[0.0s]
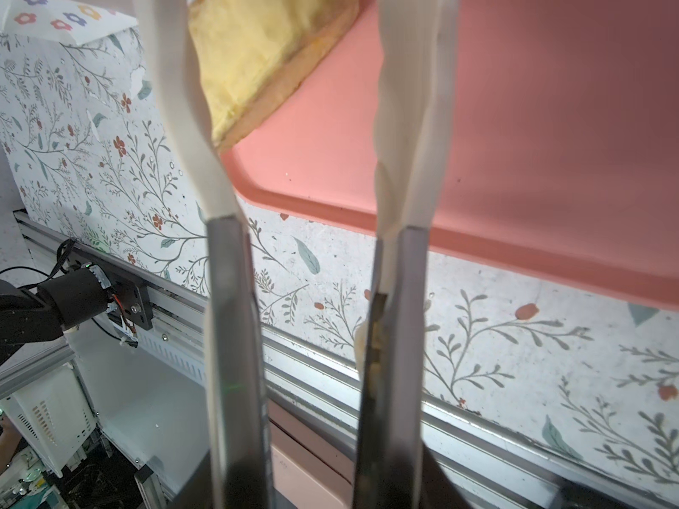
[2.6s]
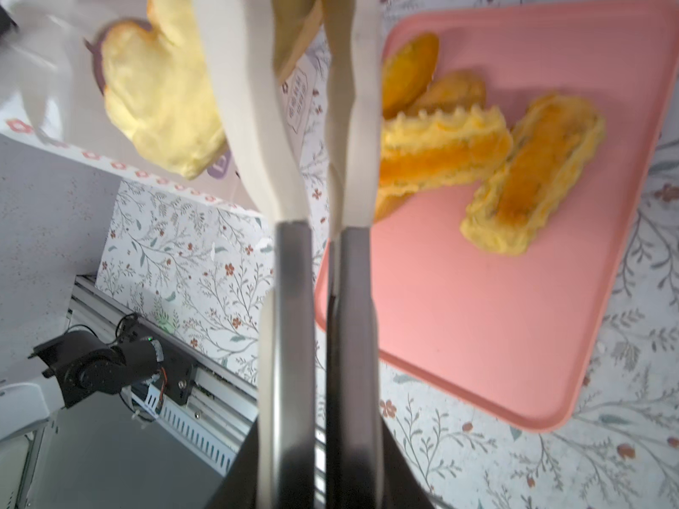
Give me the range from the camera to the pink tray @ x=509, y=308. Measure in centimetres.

29.4cm.

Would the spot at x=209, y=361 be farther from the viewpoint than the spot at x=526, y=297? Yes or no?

Yes.

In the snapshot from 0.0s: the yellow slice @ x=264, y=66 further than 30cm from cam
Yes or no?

No.

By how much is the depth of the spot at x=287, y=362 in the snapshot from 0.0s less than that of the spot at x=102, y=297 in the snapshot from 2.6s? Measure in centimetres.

29.9cm.

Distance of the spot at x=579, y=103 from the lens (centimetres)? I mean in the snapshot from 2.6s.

25.6cm.

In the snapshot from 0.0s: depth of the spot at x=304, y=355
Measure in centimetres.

24.6cm.

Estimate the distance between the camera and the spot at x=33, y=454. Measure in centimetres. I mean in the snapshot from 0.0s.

88.8cm.

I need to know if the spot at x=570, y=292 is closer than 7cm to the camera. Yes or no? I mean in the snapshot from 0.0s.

No.

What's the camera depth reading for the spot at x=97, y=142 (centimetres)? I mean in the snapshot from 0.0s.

28.3cm.

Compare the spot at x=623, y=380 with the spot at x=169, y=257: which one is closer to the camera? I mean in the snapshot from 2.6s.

The spot at x=623, y=380.

